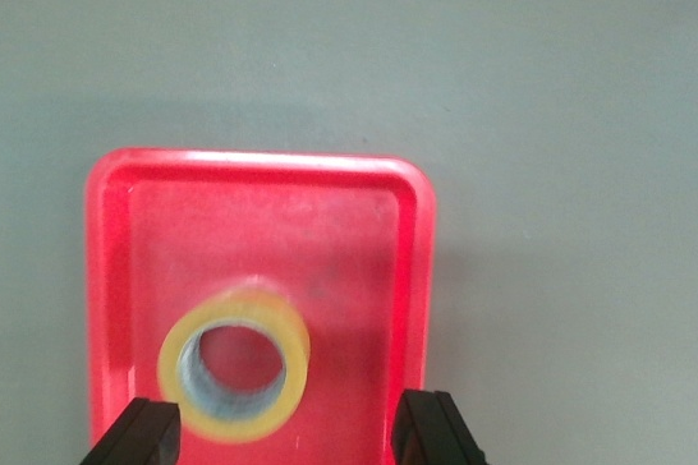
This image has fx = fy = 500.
Give your best guess for how wide the tape @ 294,367 is. -> 0.114 meters
how far is it the tape @ 294,367 to the tray @ 413,321 -> 0.098 meters
How far from the camera would you say the tape @ 294,367 is? -> 0.376 meters
Tell me the distance from the viewpoint to the tray @ 413,321. -> 0.382 meters
